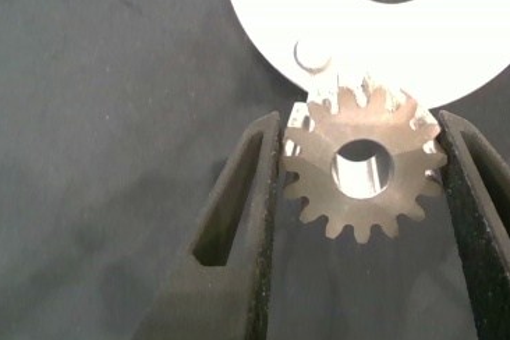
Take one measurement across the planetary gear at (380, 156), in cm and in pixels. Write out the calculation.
Physical span: about 3.7 cm
Opposite edges: (293, 173), (438, 145)
Span in pixels = sqrt((438 - 293)^2 + (173 - 145)^2) = 148 px
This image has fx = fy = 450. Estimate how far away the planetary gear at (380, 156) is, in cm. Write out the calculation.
Distance = focal length * physical span / span in pixels = 450 * 3.7 / 148 = 11.2 cm
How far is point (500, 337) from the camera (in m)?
0.076
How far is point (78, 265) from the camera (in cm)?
21.7
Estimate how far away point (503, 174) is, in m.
0.095
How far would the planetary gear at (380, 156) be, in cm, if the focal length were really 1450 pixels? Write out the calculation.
Distance = focal length * physical span / span in pixels = 1450 * 3.7 / 148 = 36.2 cm
